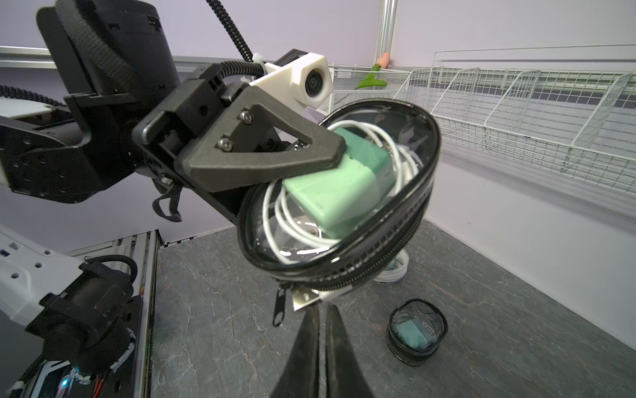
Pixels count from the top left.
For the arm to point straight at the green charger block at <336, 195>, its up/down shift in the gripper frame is 0.045 meters up.
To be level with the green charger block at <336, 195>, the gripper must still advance 0.021 meters.
